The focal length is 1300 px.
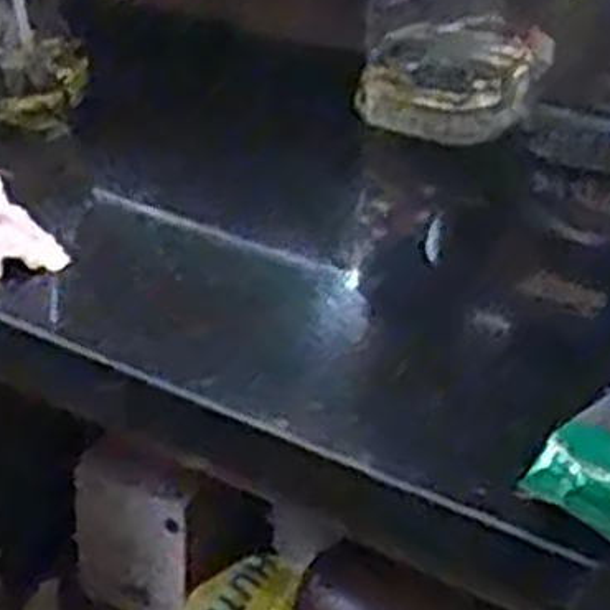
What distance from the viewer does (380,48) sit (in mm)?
1133

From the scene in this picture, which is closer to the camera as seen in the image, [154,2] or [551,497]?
[551,497]

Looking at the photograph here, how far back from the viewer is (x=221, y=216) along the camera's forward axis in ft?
4.617

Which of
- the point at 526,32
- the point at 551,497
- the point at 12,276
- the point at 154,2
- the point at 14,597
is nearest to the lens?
the point at 551,497

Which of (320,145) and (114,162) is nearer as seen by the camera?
(320,145)

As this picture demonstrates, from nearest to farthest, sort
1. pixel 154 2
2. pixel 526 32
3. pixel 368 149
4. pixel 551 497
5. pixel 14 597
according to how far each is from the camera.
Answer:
1. pixel 551 497
2. pixel 526 32
3. pixel 368 149
4. pixel 154 2
5. pixel 14 597

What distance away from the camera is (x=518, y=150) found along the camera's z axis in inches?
46.70

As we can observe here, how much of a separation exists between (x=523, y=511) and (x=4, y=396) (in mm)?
975

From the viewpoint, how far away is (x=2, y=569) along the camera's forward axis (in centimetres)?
151.7

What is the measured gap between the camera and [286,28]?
4.117ft

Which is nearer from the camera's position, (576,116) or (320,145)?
(576,116)

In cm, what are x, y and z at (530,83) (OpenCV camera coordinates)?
(19.0, -18.7, 109.5)

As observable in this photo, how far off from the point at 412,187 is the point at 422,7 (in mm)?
182

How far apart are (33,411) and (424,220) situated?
1.963 feet

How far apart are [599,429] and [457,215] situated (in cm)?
50.8

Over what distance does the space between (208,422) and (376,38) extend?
0.465 m

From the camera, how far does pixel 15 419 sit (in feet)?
5.086

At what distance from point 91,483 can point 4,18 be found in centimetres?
68.1

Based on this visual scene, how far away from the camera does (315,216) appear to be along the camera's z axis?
4.303ft

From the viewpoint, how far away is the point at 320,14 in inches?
47.45

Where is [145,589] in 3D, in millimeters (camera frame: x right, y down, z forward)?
(-191, 339, 1576)

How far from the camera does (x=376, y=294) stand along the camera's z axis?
4.249 feet

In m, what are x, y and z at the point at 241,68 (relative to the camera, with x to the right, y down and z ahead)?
(-0.065, -0.243, 1.317)
